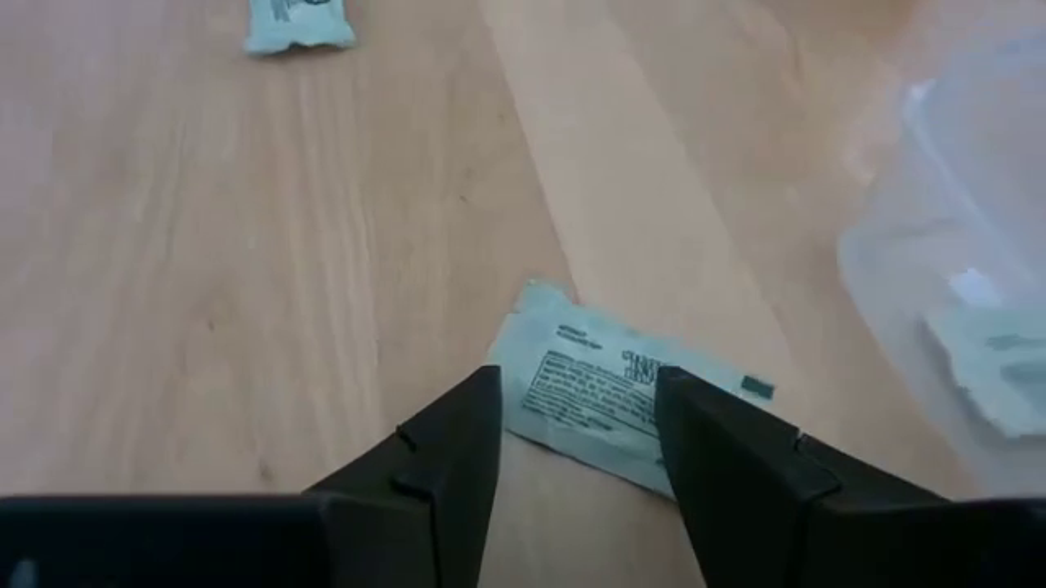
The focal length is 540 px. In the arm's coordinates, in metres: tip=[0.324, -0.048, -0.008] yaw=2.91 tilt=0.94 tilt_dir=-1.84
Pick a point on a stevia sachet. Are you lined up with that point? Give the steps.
Stevia sachet: pixel (630, 392)
Spot straight below the gripper: (570, 405)
Error right in the image ~ 0.014 m
Error up in the image ~ 0.003 m
Image right, in the arm's axes = (cos(yaw), sin(yaw)) = (cos(2.91), sin(2.91)) = (-0.973, 0.230)
Image up, in the arm's axes = (-sin(yaw), cos(yaw)) = (-0.230, -0.973)
Move = error right * image right + error up * image up = 0.014 * (-0.973, 0.230) + 0.003 * (-0.230, -0.973) = (-0.014, 0.000) m
Goal = tip + move = (0.324, -0.048) + (-0.014, 0.000) = (0.310, -0.048) m
Distance to move = sqrt((-0.014)**2 + 0.000**2) = 0.014 m
Lined up (within 0.02 m)? 0.014 < 0.02, so yes
